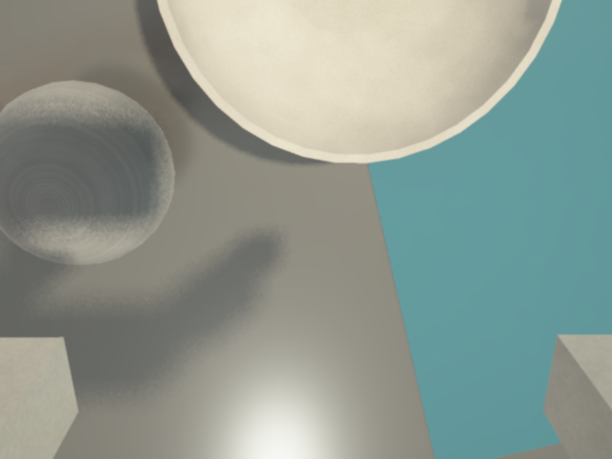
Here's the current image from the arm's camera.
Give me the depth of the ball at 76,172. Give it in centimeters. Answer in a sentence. I'd estimate 17.9 centimeters.
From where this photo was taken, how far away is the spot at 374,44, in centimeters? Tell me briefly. Looks like 22.4 centimeters.
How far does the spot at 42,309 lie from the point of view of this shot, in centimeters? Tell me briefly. 26.9 centimeters or so.
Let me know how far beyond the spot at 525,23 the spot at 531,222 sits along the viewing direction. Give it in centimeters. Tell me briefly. Around 7.0 centimeters, I think.
